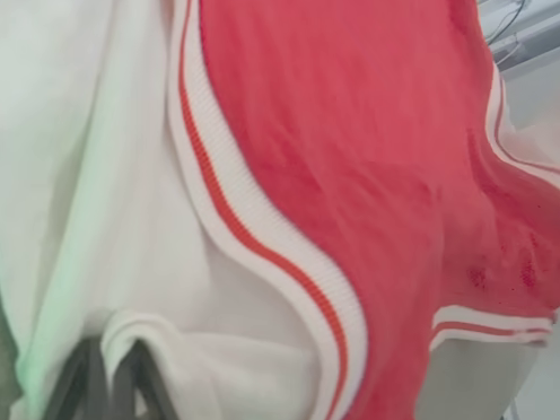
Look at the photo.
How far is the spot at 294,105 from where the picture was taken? roughly 19.0 centimeters
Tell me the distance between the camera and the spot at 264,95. roughly 17.8 centimeters
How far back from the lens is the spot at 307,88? roughly 20.0 centimeters
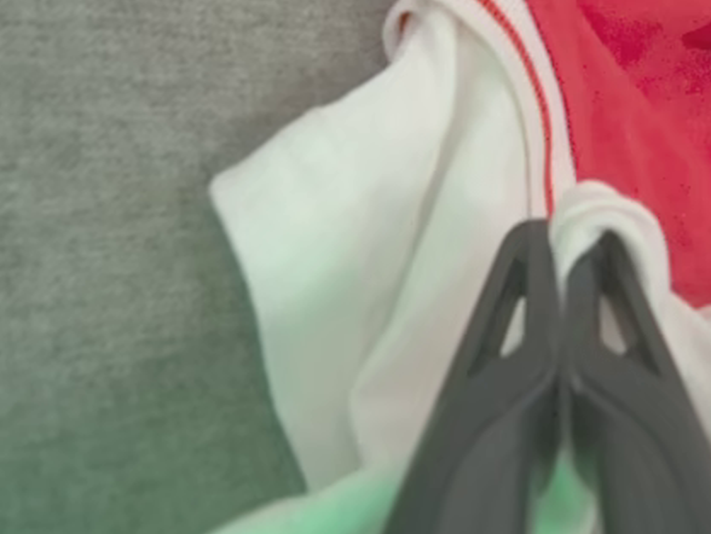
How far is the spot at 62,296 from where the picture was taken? roughly 12.7 centimeters
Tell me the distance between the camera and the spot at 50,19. roughly 13.3 centimeters
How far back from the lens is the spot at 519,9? roughly 15.1 centimeters
